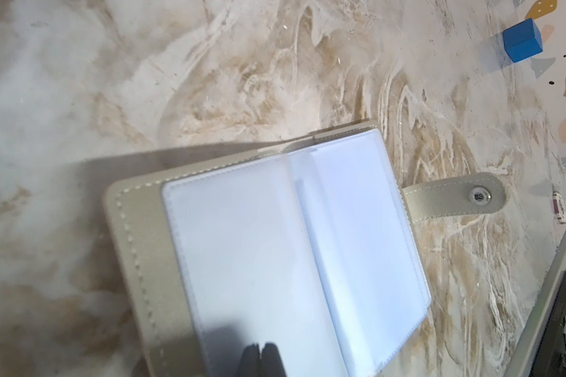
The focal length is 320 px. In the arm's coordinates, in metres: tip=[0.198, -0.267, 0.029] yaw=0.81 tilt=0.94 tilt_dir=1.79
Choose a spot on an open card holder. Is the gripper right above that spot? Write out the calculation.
Open card holder: at (137, 243)
Where the gripper would land: (219, 356)
Offset right in the picture: about -0.035 m
Offset up in the picture: about 0.033 m
Picture right, in the arm's axes = (cos(yaw), sin(yaw)) = (cos(0.81), sin(0.81)) = (0.689, 0.724)
Picture up, in the arm's axes = (-sin(yaw), cos(yaw)) = (-0.724, 0.689)
Move = offset right * picture right + offset up * picture up = -0.035 * (0.689, 0.724) + 0.033 * (-0.724, 0.689) = (-0.048, -0.003) m
Target = tip + move = (0.198, -0.267) + (-0.048, -0.003) = (0.150, -0.270) m
Length of the move = sqrt((-0.048)^2 + (-0.003)^2) = 0.048 m
Lined up (within 0.02 m)? 0.048 >= 0.02, so no
